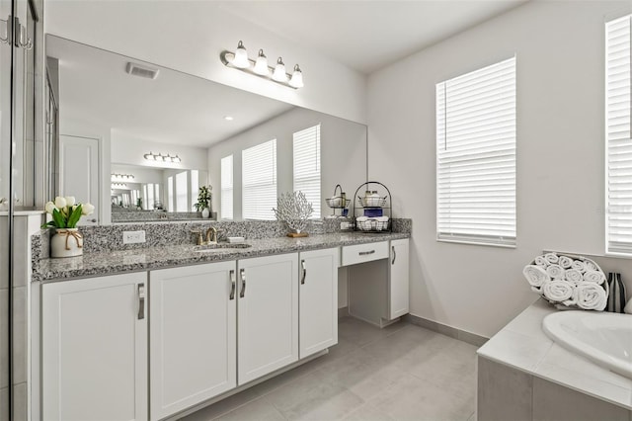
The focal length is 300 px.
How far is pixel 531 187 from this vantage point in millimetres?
2137

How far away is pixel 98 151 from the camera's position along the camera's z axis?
1.77 metres

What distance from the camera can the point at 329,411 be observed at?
1664 mm

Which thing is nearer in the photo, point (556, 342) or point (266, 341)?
point (556, 342)

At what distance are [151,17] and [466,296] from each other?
302 centimetres

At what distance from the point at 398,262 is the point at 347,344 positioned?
0.85 metres

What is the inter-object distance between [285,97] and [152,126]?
1075mm

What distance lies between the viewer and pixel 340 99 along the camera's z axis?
2.99 m

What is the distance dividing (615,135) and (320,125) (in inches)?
81.6

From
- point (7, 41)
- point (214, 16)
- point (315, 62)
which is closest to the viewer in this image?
point (7, 41)

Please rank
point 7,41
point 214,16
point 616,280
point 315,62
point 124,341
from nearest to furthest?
point 7,41
point 124,341
point 616,280
point 214,16
point 315,62

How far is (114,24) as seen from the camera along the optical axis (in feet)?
5.73

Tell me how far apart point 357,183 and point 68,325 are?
8.39ft

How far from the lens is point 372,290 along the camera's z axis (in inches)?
114

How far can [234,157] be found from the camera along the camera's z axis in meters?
2.38

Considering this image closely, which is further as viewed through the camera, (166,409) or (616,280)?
(616,280)

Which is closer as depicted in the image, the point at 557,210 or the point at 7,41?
the point at 7,41

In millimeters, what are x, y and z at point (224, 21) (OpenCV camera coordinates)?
(-656, -1358, 2174)

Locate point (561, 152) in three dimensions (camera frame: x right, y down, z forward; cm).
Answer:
(163, -38, 201)

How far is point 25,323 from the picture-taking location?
43.0 inches

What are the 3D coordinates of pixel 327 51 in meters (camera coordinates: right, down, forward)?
(0.10, -1.45, 2.78)

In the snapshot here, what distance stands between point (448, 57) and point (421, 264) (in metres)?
1.82

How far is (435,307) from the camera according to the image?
2705 mm
